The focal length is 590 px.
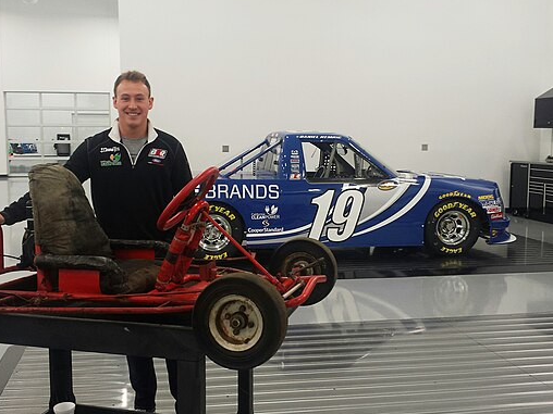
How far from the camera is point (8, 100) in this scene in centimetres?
1712

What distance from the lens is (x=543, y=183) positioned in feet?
31.0

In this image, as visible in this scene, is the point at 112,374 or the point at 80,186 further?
the point at 112,374

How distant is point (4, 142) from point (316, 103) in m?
11.6

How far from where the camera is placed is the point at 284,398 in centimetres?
311

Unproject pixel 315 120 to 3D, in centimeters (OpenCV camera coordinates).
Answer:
(63, -143, 964)

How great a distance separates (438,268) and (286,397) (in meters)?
3.23

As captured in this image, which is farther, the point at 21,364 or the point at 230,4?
the point at 230,4

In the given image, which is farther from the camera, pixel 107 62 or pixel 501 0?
pixel 107 62

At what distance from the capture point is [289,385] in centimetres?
327

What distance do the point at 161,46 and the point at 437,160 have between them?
494 centimetres

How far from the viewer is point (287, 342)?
392 centimetres

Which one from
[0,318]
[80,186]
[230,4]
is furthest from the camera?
[230,4]

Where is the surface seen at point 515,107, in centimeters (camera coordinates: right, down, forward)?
(412, -173, 1029)

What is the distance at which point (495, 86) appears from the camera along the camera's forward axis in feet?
33.4

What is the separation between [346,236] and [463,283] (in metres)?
1.24

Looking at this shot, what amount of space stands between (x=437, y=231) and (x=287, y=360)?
10.7 ft

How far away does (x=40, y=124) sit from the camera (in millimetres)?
17517

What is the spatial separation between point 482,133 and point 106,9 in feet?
39.9

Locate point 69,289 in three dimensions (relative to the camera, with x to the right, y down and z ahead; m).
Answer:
(-0.77, 0.31, 2.14)

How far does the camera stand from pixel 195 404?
1.83m

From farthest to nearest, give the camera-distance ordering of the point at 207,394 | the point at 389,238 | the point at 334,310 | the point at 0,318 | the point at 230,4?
the point at 230,4, the point at 389,238, the point at 334,310, the point at 207,394, the point at 0,318

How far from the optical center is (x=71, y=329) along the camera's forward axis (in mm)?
1859
